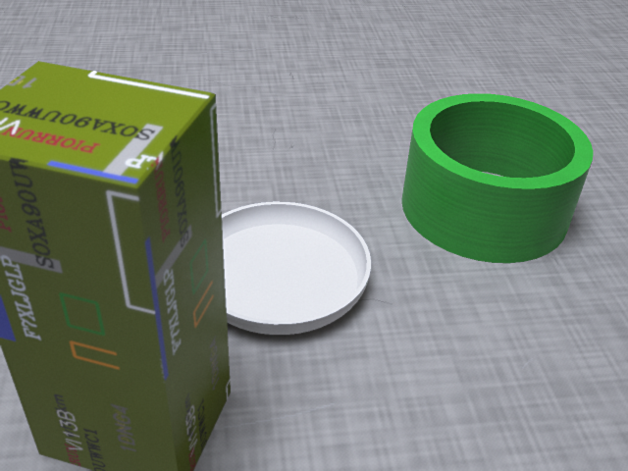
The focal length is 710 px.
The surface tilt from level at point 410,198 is 90 deg.
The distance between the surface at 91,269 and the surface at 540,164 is 0.293 m.
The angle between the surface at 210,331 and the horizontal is 90 deg.
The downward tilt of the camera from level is 40 deg.
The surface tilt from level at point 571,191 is 89 deg.
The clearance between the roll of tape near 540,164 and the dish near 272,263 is 0.040 m.
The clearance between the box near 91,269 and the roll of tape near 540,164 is 0.142 m.
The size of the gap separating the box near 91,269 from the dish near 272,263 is 0.029 m.
